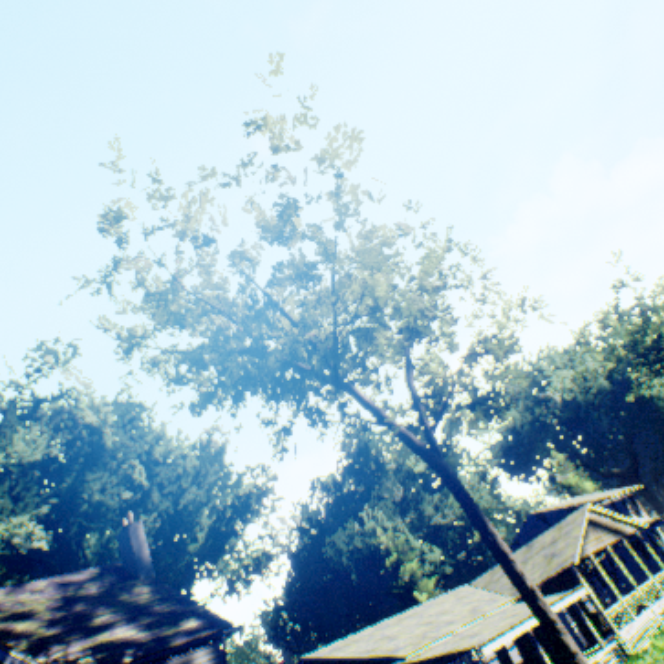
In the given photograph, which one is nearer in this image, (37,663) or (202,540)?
(37,663)

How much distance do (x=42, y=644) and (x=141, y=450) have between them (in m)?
32.8

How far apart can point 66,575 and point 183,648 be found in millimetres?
7079

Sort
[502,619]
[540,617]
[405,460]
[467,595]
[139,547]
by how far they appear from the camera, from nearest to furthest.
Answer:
[540,617] → [139,547] → [502,619] → [467,595] → [405,460]

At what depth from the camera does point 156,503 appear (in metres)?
51.2

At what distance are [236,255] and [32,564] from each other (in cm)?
3666

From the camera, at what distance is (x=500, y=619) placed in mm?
31451

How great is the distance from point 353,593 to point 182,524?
22988mm

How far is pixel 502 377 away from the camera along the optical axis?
79.8ft

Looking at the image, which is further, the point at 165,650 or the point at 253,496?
the point at 253,496

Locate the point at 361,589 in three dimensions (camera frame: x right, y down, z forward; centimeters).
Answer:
(274, 2654, 6853)

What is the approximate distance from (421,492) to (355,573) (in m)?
14.1

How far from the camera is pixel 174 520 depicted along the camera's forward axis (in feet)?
183

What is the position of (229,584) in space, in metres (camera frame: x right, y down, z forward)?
(-10.04, 23.15, 60.18)

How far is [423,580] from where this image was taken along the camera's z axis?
61360 mm

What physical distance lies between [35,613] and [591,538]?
3024 centimetres

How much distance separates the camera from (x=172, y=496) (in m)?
56.6

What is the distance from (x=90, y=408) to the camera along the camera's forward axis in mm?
53845

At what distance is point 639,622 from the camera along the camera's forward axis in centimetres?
3491

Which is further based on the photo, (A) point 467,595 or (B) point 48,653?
(A) point 467,595

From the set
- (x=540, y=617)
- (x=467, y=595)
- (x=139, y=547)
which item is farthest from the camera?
(x=467, y=595)

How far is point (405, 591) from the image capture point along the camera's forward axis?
2366 inches

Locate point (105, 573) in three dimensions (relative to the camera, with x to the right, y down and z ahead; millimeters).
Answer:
(-8501, 8647, 23128)
